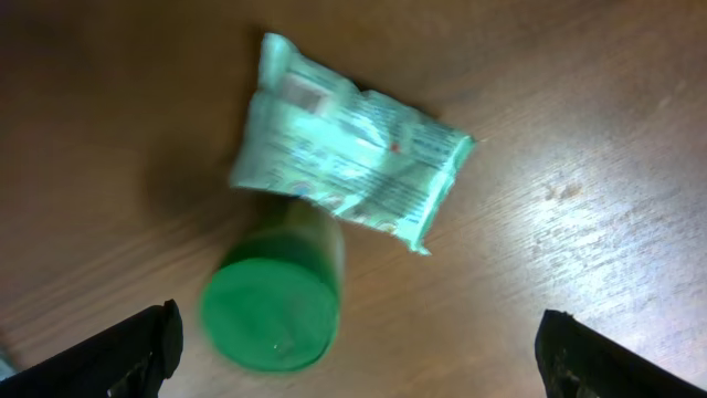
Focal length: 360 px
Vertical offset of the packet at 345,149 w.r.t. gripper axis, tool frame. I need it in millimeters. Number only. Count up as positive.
+13
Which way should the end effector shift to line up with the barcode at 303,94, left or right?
left
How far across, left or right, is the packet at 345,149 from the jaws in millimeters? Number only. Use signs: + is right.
-4
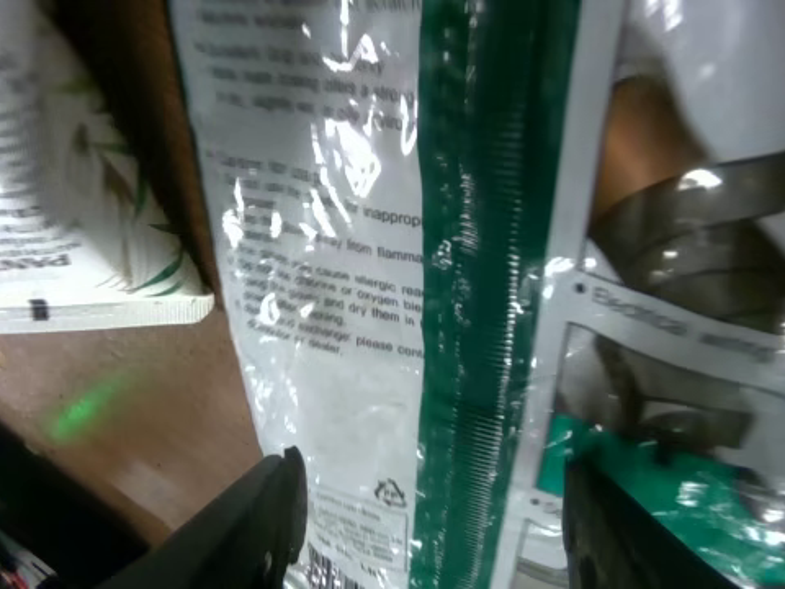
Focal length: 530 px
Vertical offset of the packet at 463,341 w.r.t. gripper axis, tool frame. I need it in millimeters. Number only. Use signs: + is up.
+18
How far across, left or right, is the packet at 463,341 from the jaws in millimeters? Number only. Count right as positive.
+9
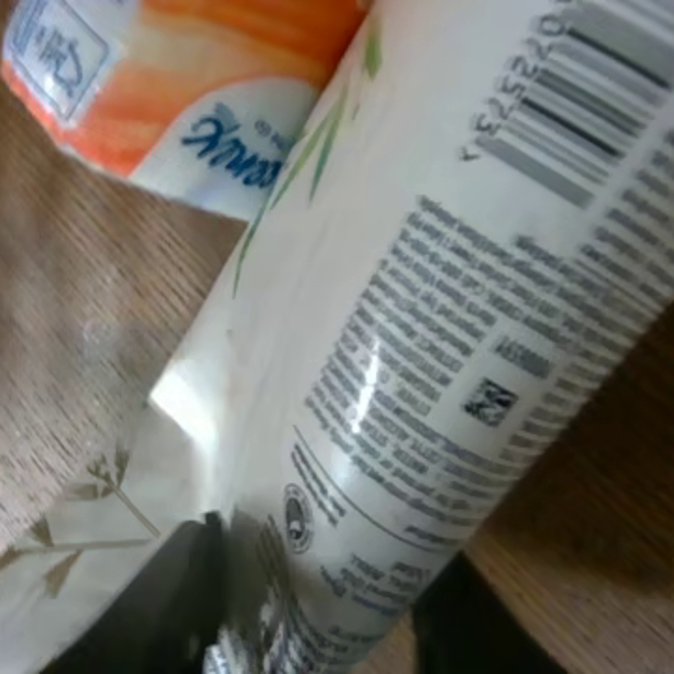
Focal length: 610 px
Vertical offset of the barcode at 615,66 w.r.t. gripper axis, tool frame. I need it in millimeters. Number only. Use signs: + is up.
+71
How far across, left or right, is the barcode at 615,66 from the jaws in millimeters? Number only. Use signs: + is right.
+25
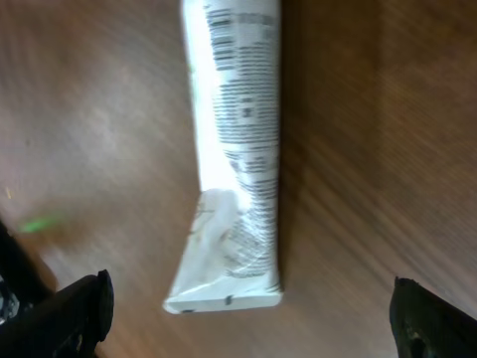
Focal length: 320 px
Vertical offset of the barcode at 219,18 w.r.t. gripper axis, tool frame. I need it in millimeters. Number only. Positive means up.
+76
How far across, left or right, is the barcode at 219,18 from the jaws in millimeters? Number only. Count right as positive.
-11
